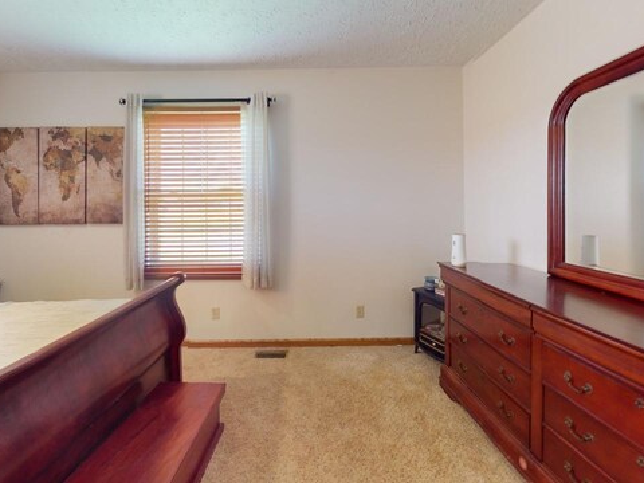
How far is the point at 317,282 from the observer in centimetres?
313

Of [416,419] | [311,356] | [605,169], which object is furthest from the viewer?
[311,356]

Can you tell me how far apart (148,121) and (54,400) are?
8.49ft

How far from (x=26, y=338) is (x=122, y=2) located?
6.56ft

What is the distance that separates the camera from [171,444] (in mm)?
1247

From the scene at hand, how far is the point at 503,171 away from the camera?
2590 mm

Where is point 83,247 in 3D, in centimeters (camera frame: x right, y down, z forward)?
(-222, 6, 298)

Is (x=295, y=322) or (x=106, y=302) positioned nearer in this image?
(x=106, y=302)

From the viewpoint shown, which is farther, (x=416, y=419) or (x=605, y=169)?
(x=416, y=419)

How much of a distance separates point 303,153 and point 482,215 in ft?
5.38

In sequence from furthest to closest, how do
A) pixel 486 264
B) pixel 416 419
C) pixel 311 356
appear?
pixel 311 356 > pixel 486 264 > pixel 416 419

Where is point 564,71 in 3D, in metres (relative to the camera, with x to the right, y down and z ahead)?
(1.41, -1.00, 2.03)

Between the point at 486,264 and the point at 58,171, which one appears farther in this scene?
the point at 58,171

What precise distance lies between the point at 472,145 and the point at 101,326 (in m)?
3.02

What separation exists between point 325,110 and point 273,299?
5.96 ft

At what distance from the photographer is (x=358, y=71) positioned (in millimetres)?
3041

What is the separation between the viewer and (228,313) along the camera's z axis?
10.1ft

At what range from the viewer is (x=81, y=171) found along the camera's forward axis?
9.56 feet

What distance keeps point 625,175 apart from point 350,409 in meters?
1.91

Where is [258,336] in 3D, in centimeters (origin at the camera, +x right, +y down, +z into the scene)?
(-61, 89, 310)

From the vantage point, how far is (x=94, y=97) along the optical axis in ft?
9.60

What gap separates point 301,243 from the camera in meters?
3.10

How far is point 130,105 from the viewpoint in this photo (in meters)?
2.84
